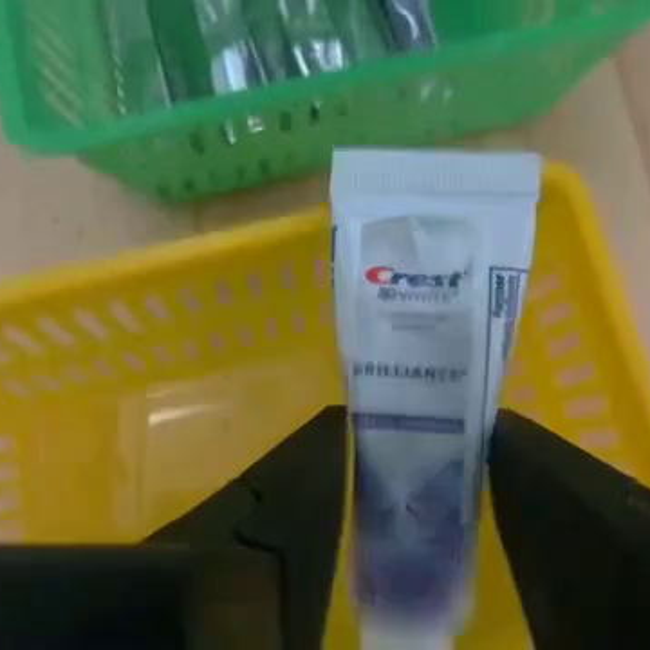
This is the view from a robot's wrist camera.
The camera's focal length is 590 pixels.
Check whether the white toothpaste tube at 423,343 sits less than 6 centimetres away from the jaw tips. Answer: Yes.
